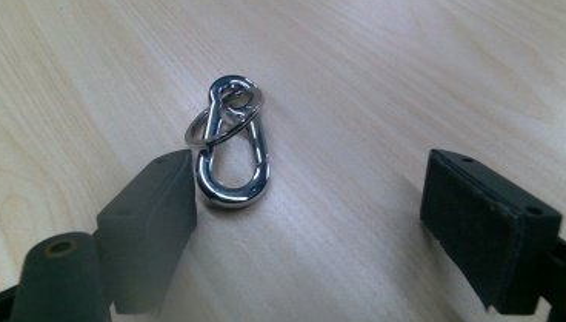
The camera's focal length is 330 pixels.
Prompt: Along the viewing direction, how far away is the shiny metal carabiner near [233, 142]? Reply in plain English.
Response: Approximately 119 millimetres.

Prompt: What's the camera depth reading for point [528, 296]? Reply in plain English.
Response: Around 65 millimetres.

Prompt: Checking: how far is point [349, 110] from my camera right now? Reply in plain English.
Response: I'd say 126 millimetres.

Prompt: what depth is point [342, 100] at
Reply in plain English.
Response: 128 millimetres from the camera.

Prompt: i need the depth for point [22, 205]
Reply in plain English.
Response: I'd estimate 108 millimetres.

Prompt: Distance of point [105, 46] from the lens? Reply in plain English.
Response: The depth is 142 millimetres.

